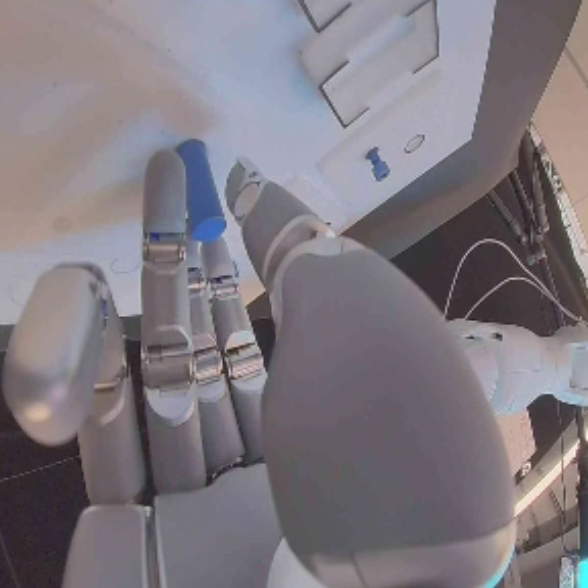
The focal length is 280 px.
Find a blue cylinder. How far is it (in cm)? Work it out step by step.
Position in the image: (205, 217)
Endpoints: (194, 139), (209, 240)
Apparent size = sqrt((209 - 194)**2 + (240 - 139)**2) = 102 px
Actual size ~ 4.5 cm
Depth = focal length * actual size / apparent size = 280 * 4.5 / 102 = 12.4 cm
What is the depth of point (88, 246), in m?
0.149
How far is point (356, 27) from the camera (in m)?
0.098
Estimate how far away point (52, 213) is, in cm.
11.2
